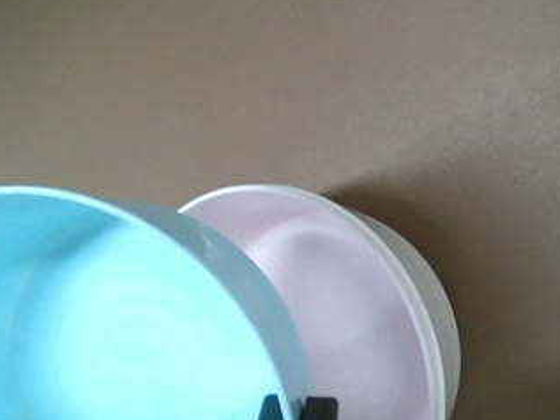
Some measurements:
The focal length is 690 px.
Q: How long would a straight line from the white bowl at pixel (x=435, y=313) to the pink bowl at pixel (x=345, y=295) be in millimeters?
A: 44
Q: What is the distance between the spot at pixel (x=267, y=405) and the spot at pixel (x=474, y=108), measured point to point in millimeters?
A: 125
Q: Say which is nearer to the lens: the white bowl at pixel (x=435, y=313) or the pink bowl at pixel (x=345, y=295).
A: white bowl
Q: camera to the spot at pixel (x=29, y=20) distance pls
Use millimeters.
A: 355
Q: Which one is more distant from the lens: the spot at pixel (x=147, y=94) or the spot at pixel (x=474, y=108)?
A: spot at pixel (x=147, y=94)
Q: Between the spot at pixel (x=147, y=94) and the spot at pixel (x=29, y=20), how far is it in millimeters?
A: 92
Q: Is the spot at pixel (x=401, y=240) more in the foreground than the spot at pixel (x=129, y=94)?
A: yes
